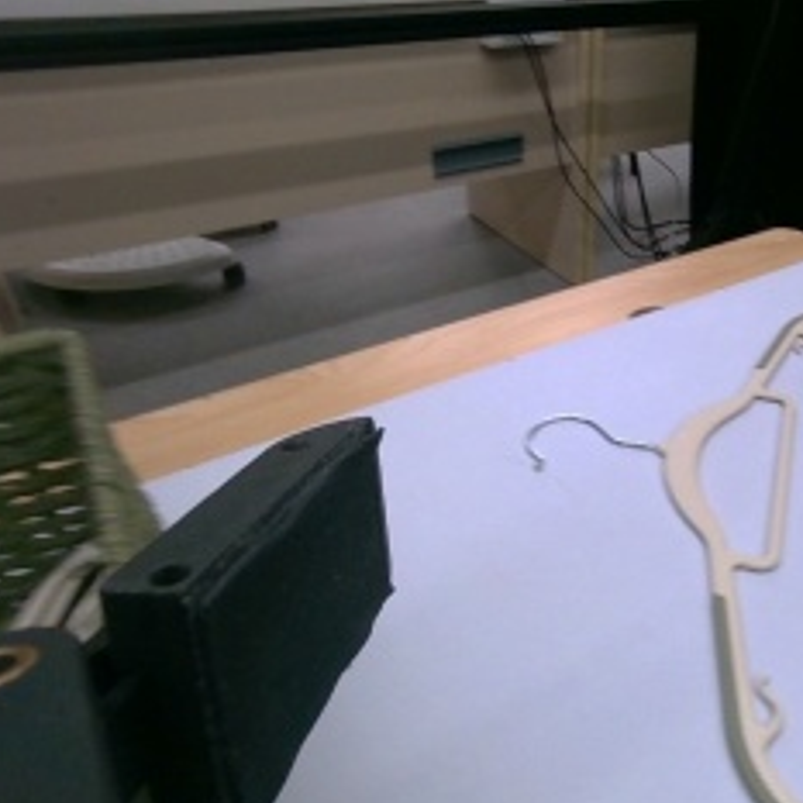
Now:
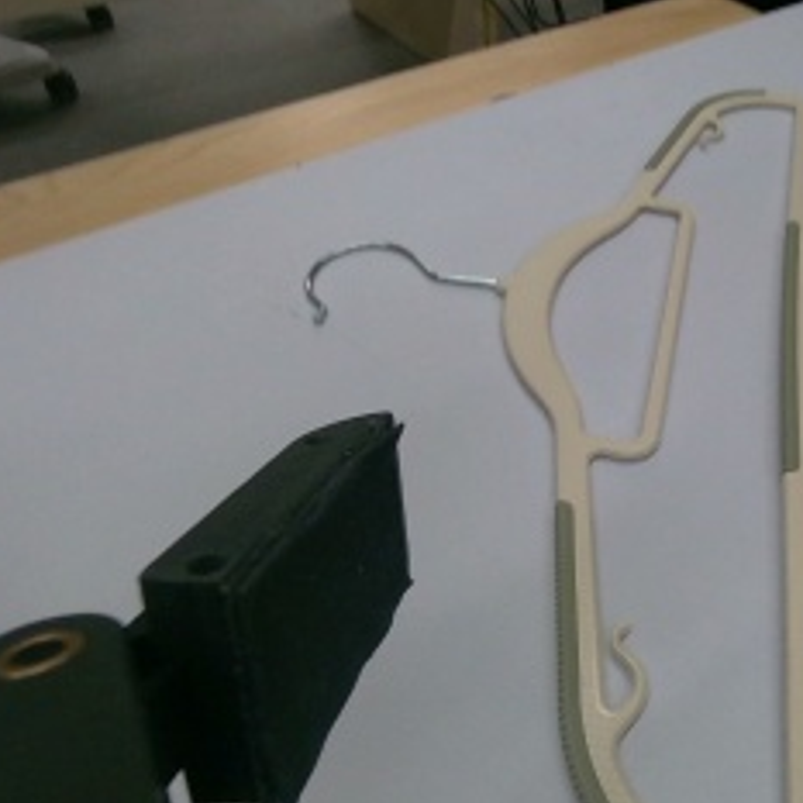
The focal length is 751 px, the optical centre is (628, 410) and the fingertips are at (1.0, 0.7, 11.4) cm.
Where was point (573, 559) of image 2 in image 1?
[727, 631]
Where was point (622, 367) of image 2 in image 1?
[750, 508]
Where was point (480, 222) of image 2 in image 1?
[641, 403]
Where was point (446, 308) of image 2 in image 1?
[624, 463]
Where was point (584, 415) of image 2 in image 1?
[726, 539]
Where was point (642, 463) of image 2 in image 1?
[770, 574]
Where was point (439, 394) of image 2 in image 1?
[623, 523]
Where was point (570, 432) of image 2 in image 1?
[718, 548]
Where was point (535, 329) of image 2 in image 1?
[688, 478]
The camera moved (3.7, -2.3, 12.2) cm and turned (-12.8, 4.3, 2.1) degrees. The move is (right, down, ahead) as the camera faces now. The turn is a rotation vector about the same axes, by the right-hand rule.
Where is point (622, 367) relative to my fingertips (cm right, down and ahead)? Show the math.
In image 1: (750, 508)
Lens distortion: small
Corrected for the turn = (750, 508) rotated by (12.8, -4.3, -2.1) degrees = (693, 336)
Parallax in x = 693 - 622 = 71 px
Pixels from centre = 693 - 628 = 65 px
Depth = (focal length * move right - pixels from centre * move ahead) / parallax = (751 * 3.7 - 65 * 12.2) / 71 = (2778.7 - 793) / 71 = 1985.7 / 71 = 28.0 cm
Right of the camera = (x - centre x) * depth / focal length = (622 - 628) * 28.0 / 751 = -0.2 cm
Down from the camera = (y - centre y) * depth / focal length = (367 - 410) * 28.0 / 751 = -1.6 cm
Offset = (right, down, depth) - fingertips = (-0.2, -1.6, 28.0) - (1.0, 0.7, 11.4) = (-1.2, -2.3, 16.6) cm
Would the fingertips close on that exact spot? no
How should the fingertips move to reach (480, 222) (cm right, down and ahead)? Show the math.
In image 1: (641, 403)
Lens distortion: small
Corrected for the turn = (641, 403) rotated by (12.8, -4.3, -2.1) degrees = (581, 232)
Parallax in x = 581 - 480 = 101 px
Pixels from centre = 581 - 628 = -47 px
Depth = (focal length * move right - pixels from centre * move ahead) / parallax = (751 * 3.7 - (-47) * 12.2) / 101 = (2778.7 - (-573.4)) / 101 = 3352.1 / 101 = 33.2 cm
Right of the camera = (x - centre x) * depth / focal length = (480 - 628) * 33.2 / 751 = -6.5 cm
Down from the camera = (y - centre y) * depth / focal length = (222 - 410) * 33.2 / 751 = -8.3 cm
Offset = (right, down, depth) - fingertips = (-6.5, -8.3, 33.2) - (1.0, 0.7, 11.4) = (-7.5, -9.0, 21.8) cm
Would the fingertips close on that exact spot? no
